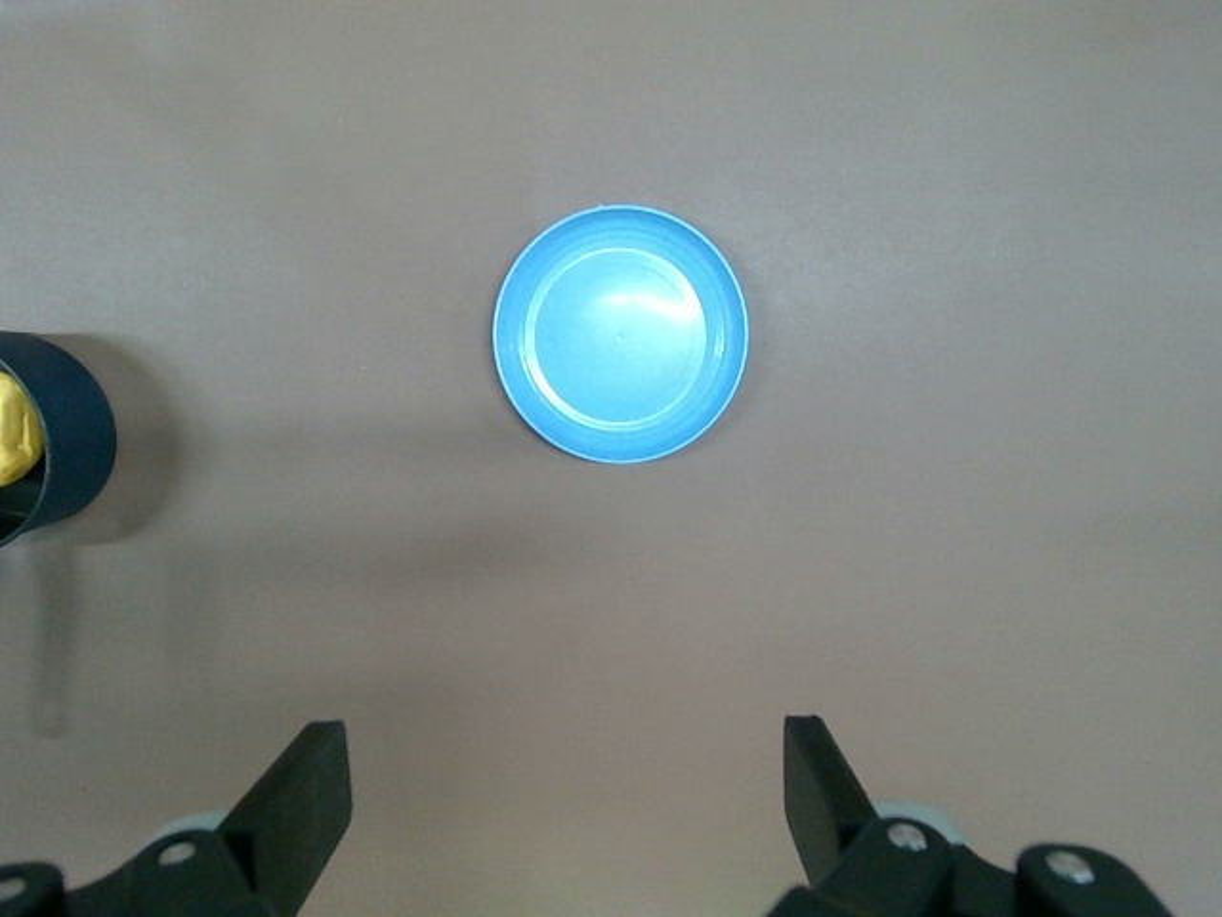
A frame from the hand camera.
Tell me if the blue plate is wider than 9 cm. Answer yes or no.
yes

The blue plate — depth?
Maybe 58.2 cm.

